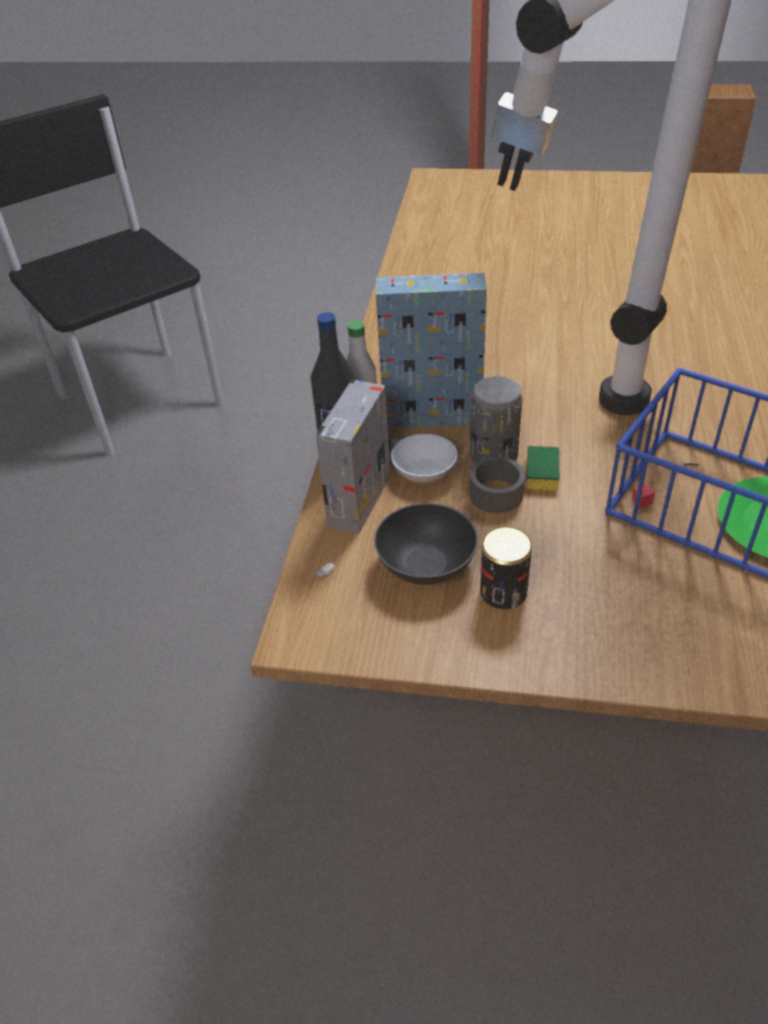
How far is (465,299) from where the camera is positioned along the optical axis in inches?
58.34

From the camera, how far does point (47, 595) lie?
2.223 metres

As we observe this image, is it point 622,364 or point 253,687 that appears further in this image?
point 253,687

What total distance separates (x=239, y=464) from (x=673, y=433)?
1361 millimetres

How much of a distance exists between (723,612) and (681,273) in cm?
104.4

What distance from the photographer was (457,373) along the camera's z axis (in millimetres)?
1586

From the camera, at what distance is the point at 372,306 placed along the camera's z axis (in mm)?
2005

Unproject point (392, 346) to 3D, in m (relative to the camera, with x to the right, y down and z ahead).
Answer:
(0.015, -0.295, 1.546)

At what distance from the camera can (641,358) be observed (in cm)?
160.0

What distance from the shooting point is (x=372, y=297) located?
203.5 cm

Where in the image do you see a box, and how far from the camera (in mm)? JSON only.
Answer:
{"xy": [431, 346], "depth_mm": 1546}

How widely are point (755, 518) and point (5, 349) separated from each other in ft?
8.623

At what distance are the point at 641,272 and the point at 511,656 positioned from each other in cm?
70.4

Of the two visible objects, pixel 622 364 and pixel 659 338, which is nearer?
pixel 622 364

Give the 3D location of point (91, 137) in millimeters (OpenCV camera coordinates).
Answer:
(-833, -1066, 2472)

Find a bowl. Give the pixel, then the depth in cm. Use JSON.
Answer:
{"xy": [426, 543], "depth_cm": 143.7}

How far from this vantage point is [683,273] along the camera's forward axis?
6.716 feet

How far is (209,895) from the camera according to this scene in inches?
64.85

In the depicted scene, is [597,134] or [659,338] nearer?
[659,338]
